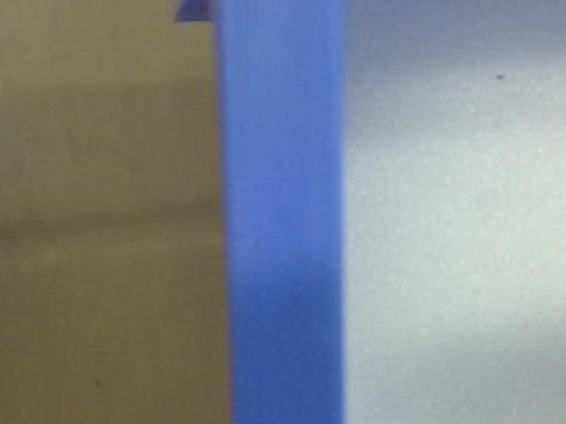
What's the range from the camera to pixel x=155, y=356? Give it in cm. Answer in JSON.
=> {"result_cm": 29.8}
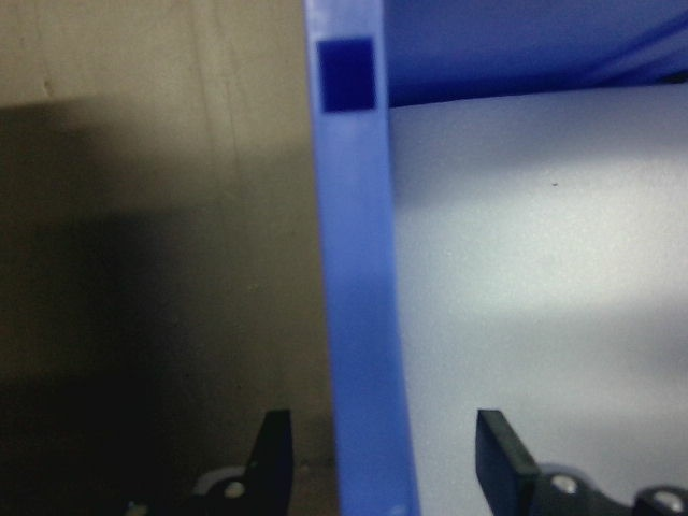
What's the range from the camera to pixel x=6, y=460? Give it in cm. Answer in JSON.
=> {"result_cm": 24.2}
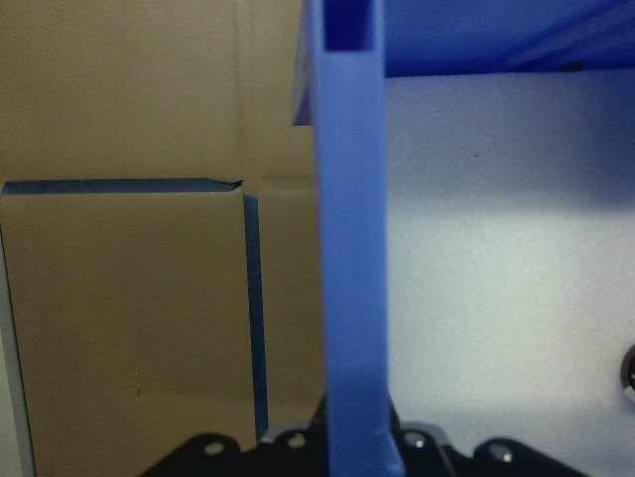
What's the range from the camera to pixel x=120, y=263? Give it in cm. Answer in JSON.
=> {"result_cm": 33.9}
